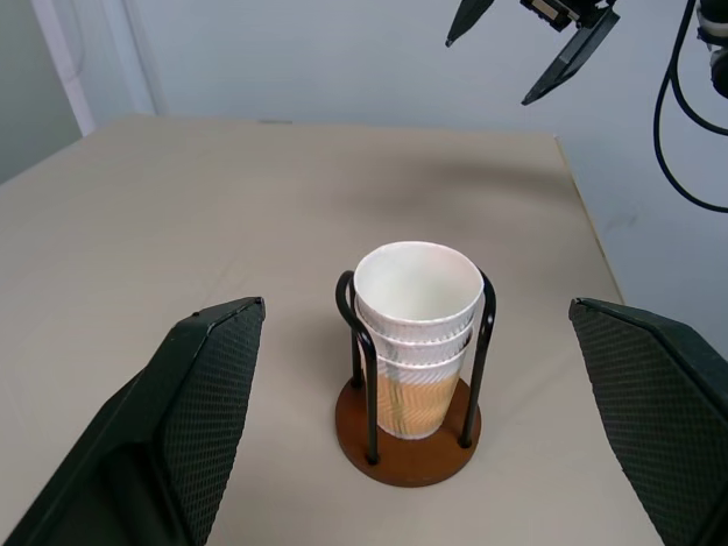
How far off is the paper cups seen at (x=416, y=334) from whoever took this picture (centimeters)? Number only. 23.3
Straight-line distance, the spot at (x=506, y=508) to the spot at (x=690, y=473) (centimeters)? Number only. 24.6
